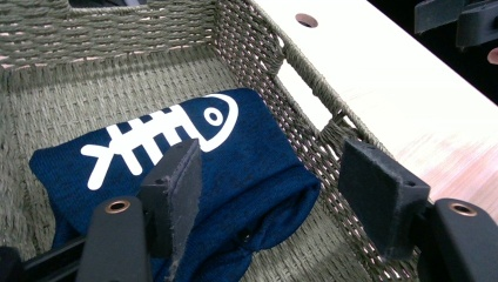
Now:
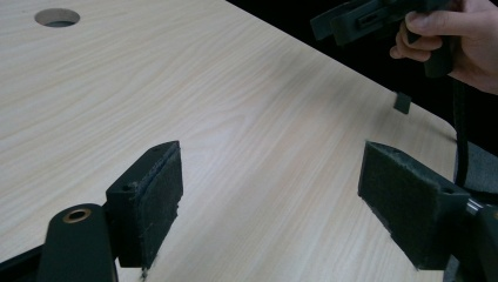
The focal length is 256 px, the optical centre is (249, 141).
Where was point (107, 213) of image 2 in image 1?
on the gripper
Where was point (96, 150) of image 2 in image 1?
hidden
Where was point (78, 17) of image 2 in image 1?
[315, 21]
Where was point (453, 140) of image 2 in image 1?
out of view
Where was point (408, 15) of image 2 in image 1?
out of view
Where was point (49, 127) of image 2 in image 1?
hidden
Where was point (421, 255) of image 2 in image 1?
on the gripper
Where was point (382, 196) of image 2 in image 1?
on the gripper
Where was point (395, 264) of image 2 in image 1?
out of view
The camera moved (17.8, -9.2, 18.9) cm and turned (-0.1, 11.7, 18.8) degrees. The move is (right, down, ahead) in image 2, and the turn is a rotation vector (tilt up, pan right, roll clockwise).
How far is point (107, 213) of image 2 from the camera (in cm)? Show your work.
In image 1: it moves with the camera, so can't triangulate
Depth: about 6.5 cm
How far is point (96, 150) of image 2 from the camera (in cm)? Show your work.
In image 1: hidden, so can't triangulate
Depth: about 22.7 cm
